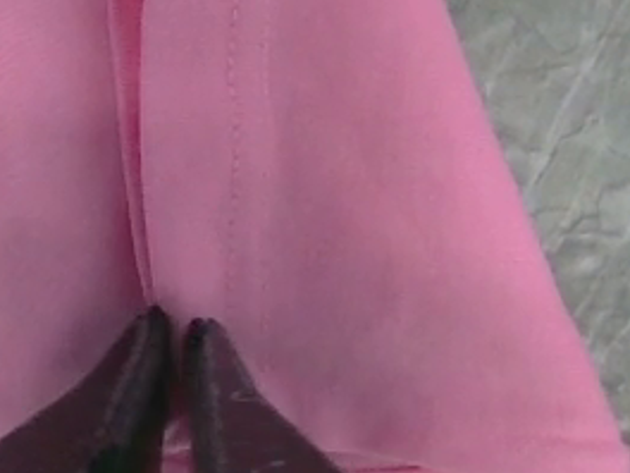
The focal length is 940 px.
In this photo, of the spot at <36, 27> and the spot at <619, 230>, the one closer to the camera is the spot at <36, 27>.
The vector from the spot at <36, 27> to the spot at <619, 230> has a length of 11.3 cm.
The estimated depth of the spot at <192, 106> from the camera is 14.4 cm.
Relative to the camera, the spot at <139, 173> sits at a depth of 14.6 cm.
